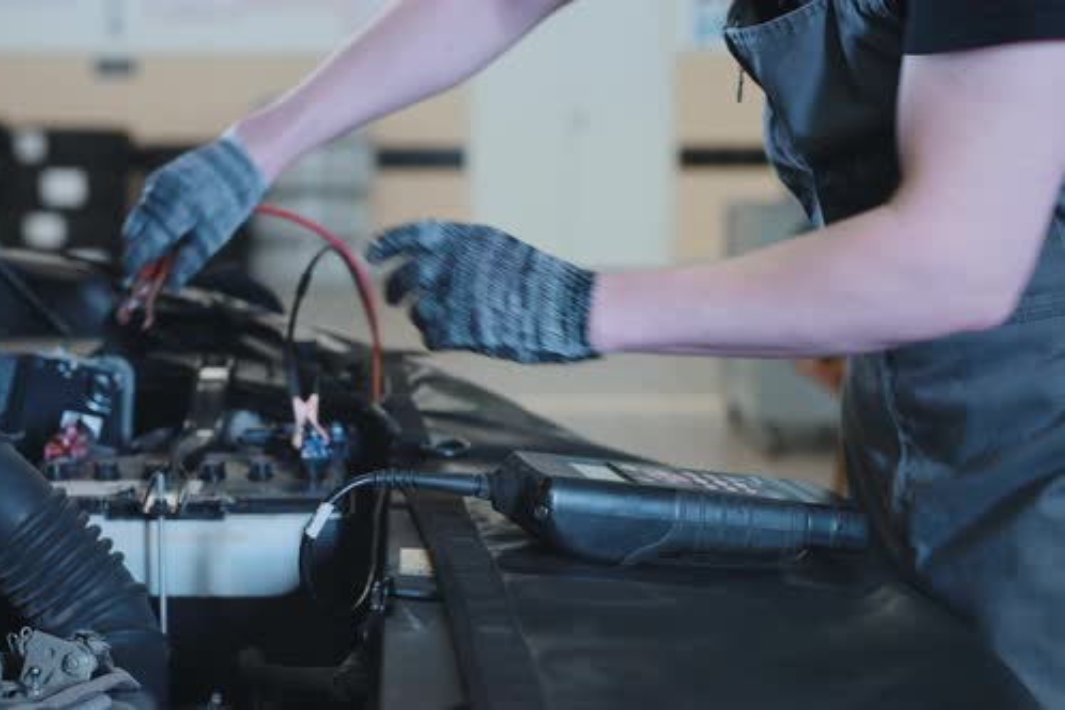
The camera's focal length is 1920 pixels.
Query: Can you tell how far the black handheld tool located at 638,510 is from the camera? Use a full sentence.
Result: From where the picture was taken, the black handheld tool located at 638,510 is about 119.1 cm away.
